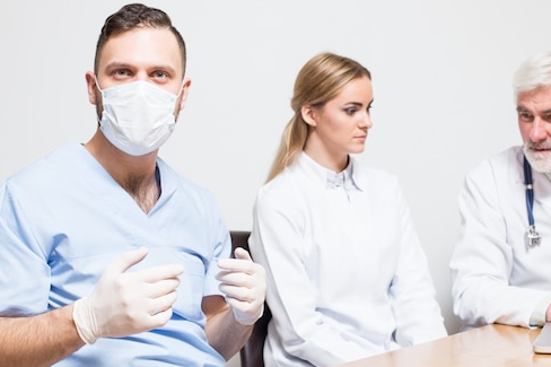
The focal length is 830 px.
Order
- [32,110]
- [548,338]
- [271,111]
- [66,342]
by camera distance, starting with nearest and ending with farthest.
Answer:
[66,342], [548,338], [32,110], [271,111]

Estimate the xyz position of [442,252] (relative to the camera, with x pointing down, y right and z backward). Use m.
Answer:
(0.27, 0.64, -3.19)

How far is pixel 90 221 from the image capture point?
1.61m

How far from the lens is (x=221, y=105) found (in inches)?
105

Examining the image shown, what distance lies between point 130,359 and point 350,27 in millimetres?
1747

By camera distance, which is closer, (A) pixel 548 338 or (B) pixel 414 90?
(A) pixel 548 338

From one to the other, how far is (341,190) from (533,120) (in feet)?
1.98

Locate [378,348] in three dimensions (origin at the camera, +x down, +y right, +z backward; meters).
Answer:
(0.47, 0.29, -2.36)

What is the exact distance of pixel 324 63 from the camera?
2491 millimetres

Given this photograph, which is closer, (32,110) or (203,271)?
(203,271)

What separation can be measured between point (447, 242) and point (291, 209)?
105 centimetres

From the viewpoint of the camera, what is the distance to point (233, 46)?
2680 millimetres

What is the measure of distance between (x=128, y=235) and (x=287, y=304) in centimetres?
71

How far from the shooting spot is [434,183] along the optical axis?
3.19 meters

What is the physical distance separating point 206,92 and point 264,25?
1.06ft

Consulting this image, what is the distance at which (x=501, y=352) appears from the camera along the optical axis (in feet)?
5.52

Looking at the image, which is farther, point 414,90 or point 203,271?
point 414,90

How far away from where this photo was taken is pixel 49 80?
7.57 feet

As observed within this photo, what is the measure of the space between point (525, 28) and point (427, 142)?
64 cm

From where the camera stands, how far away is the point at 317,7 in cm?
289

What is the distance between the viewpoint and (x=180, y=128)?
2.59m

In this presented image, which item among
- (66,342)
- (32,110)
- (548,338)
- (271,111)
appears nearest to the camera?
(66,342)

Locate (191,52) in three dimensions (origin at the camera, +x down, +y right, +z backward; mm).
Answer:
(-410, -263, -2605)
